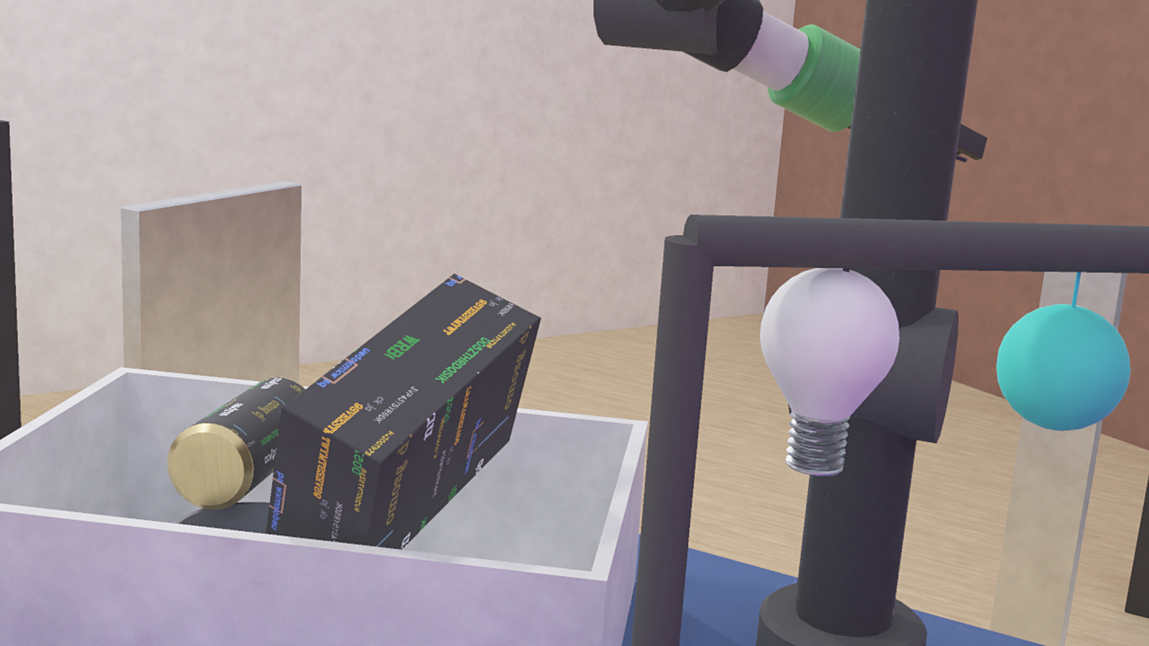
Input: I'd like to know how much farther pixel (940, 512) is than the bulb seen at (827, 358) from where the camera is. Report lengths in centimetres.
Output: 292.7 cm
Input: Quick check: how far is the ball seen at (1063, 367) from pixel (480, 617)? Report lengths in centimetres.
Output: 31.3 cm
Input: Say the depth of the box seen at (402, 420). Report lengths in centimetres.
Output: 72.4 cm
